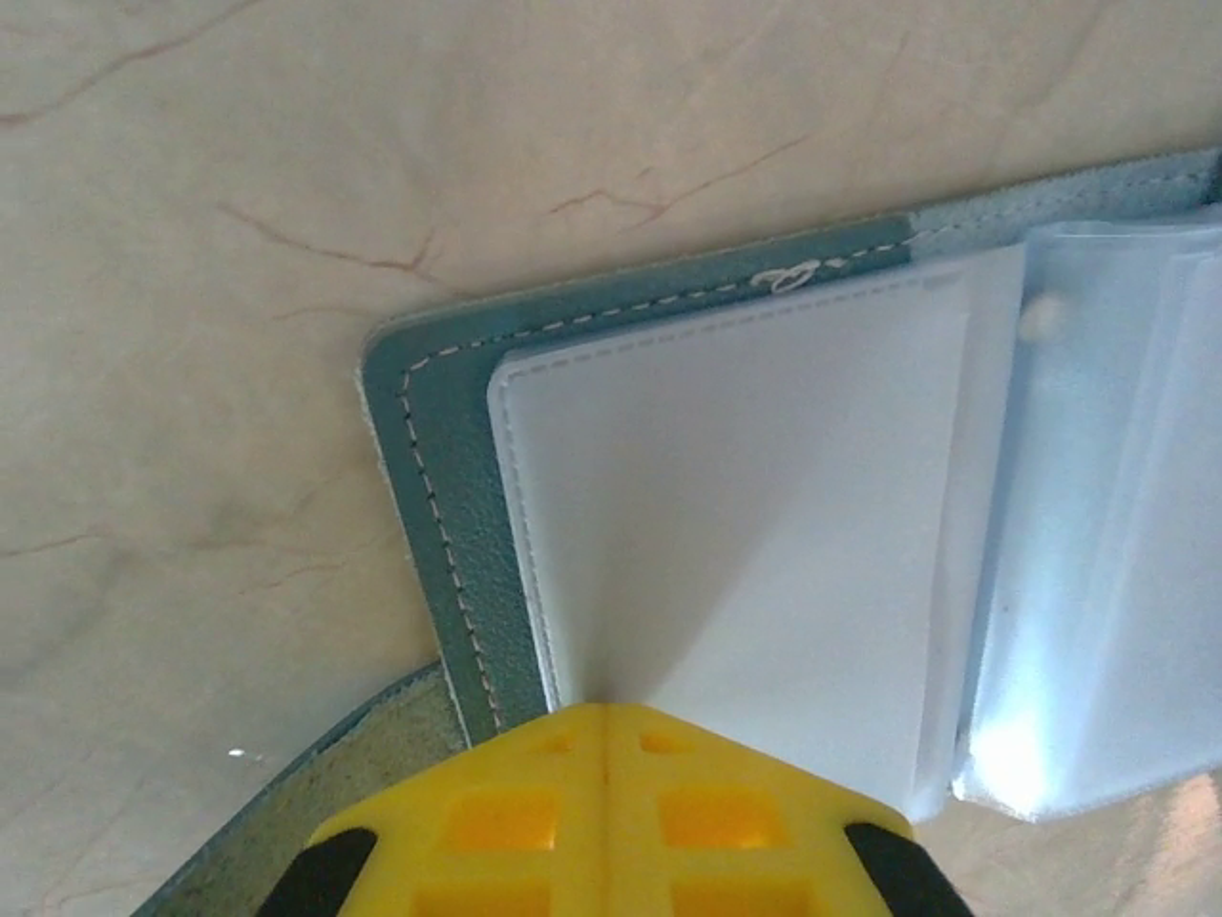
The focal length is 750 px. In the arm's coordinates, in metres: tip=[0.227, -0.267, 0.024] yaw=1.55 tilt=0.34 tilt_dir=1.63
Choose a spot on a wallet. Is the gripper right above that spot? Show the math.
Wallet: at (854, 495)
Where the gripper would land: (587, 704)
Error right in the image: about 0.031 m
Error up in the image: about 0.030 m
Image right, in the arm's axes = (cos(yaw), sin(yaw)) = (cos(1.55), sin(1.55)) = (0.021, 1.000)
Image up, in the arm's axes = (-sin(yaw), cos(yaw)) = (-1.000, 0.021)
Move = error right * image right + error up * image up = 0.031 * (0.021, 1.000) + 0.030 * (-1.000, 0.021) = (-0.029, 0.032) m
Target = tip + move = (0.227, -0.267) + (-0.029, 0.032) = (0.198, -0.235) m
Length of the move = sqrt((-0.029)^2 + 0.032^2) = 0.043 m
Lined up (within 0.02 m)? 0.043 >= 0.02, so no
